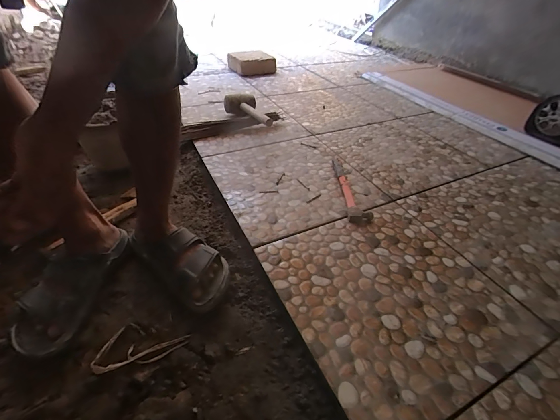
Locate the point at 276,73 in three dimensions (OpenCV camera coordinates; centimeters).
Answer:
(-1.8, -70.5, 153.3)

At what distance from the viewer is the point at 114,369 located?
0.477m

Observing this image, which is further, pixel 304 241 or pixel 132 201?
pixel 132 201

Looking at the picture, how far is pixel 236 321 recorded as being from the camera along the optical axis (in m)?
0.540

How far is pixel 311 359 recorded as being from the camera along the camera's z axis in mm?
485

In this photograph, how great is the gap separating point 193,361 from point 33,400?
0.231 m

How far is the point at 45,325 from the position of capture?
0.490 meters

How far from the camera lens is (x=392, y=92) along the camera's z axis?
1.342 m

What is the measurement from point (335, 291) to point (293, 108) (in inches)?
33.21

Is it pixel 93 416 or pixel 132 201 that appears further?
pixel 132 201

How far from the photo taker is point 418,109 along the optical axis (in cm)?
123.5

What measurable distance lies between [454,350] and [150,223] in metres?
0.581

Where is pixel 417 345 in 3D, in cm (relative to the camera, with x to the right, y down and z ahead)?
(22.6, 22.2, 48.8)

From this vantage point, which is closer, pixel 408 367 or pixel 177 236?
pixel 408 367

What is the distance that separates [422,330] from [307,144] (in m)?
0.646

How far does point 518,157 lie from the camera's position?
1.009 meters

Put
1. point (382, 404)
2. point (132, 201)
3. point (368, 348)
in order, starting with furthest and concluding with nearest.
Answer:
point (132, 201), point (368, 348), point (382, 404)

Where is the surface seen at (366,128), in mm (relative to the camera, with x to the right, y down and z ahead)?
(317, -298, 1088)

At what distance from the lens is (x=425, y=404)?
1.394 feet

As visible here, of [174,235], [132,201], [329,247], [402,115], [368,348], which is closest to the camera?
[368,348]

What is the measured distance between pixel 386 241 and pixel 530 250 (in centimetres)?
32.6

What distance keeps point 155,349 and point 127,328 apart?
0.201 feet

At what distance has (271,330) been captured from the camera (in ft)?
1.740
